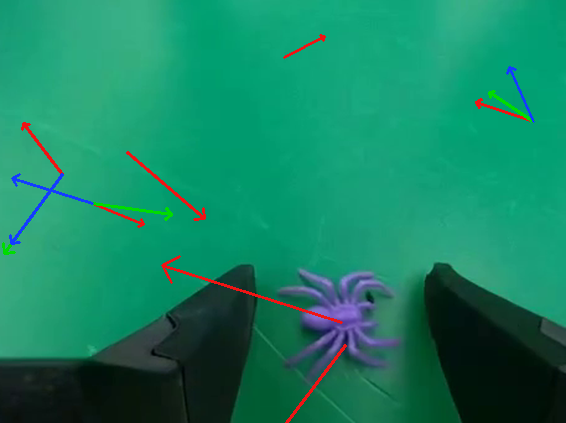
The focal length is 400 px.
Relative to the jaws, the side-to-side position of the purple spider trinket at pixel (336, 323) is 0.2 centimetres to the left.
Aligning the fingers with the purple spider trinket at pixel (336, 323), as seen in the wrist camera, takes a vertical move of 0.9 centimetres down.
